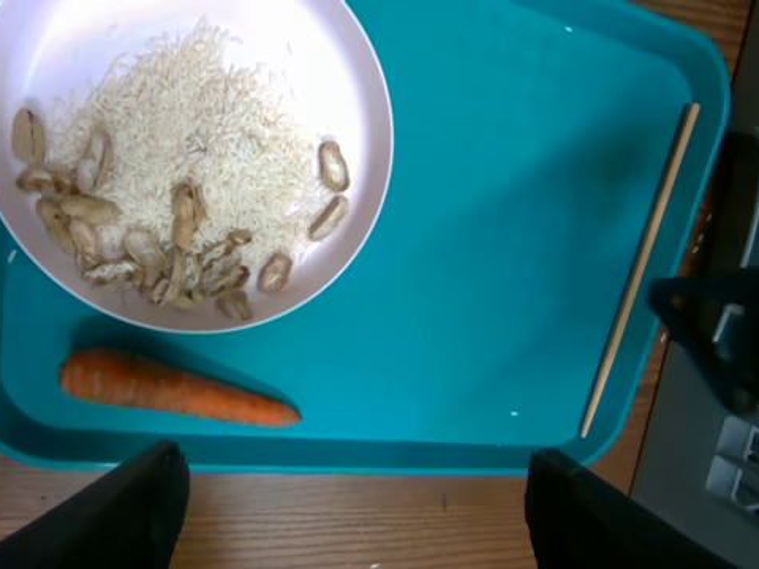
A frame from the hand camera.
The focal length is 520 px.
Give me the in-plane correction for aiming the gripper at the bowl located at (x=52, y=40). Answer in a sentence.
You point straight at the bowl located at (x=52, y=40) after moving 132 millimeters to the left and 71 millimeters up.
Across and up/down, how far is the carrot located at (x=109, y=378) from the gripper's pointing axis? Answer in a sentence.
The in-plane displacement from the gripper axis to the carrot located at (x=109, y=378) amounts to 120 millimeters to the left and 77 millimeters down.
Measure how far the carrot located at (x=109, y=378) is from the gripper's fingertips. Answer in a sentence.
Right now, the carrot located at (x=109, y=378) is 193 millimeters from the gripper tips.
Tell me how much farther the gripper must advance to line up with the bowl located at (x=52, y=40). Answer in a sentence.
In the gripper's forward direction, the gap from the tips to the bowl located at (x=52, y=40) measures 174 millimeters.
